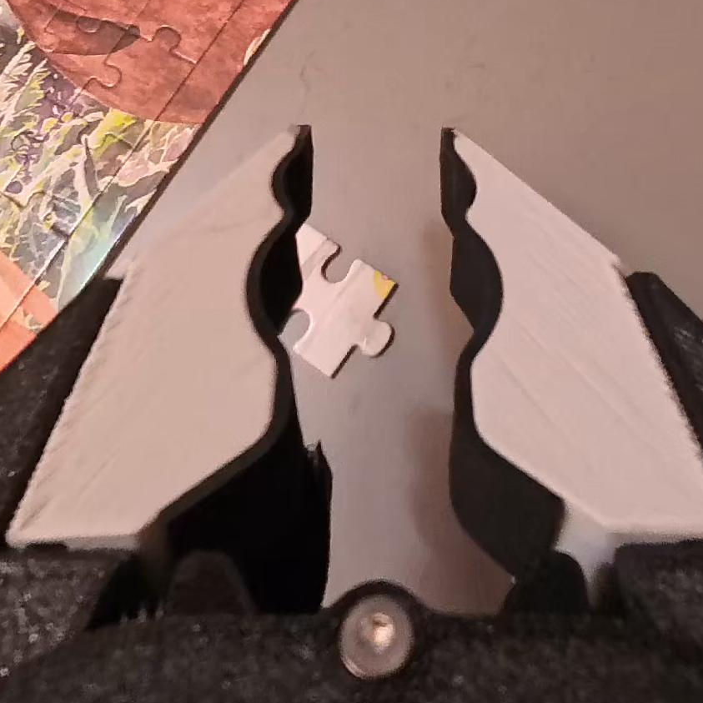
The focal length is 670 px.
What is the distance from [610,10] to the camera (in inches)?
7.07

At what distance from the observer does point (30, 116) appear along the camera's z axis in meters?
0.221

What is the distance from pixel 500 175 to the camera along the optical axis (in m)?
0.112

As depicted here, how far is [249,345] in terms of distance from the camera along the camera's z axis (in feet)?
0.278

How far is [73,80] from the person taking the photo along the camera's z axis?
0.219 m

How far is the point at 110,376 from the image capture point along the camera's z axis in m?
0.082

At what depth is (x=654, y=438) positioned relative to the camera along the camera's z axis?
0.074 m

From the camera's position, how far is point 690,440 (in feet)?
0.240
